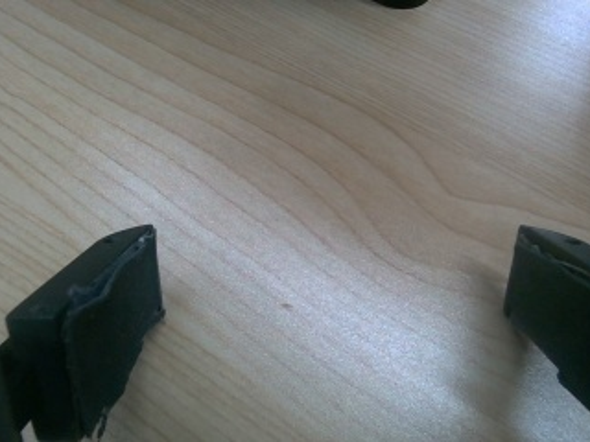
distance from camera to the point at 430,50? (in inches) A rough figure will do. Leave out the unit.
6
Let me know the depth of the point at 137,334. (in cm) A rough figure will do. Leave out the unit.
8
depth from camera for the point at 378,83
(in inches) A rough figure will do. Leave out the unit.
5
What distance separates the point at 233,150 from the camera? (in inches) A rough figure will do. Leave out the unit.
5
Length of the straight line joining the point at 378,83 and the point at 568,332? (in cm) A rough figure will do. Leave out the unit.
10
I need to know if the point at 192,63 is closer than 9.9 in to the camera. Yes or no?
yes
